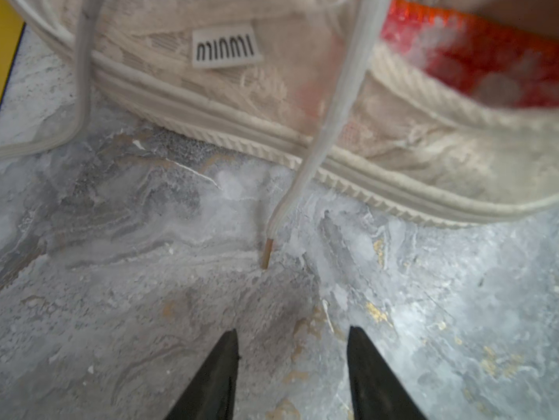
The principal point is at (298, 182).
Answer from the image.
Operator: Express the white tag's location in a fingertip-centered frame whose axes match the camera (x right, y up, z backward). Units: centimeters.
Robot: (-1.9, 8.8, 2.3)
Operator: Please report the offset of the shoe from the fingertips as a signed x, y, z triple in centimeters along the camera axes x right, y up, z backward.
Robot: (4.0, 5.8, 2.7)
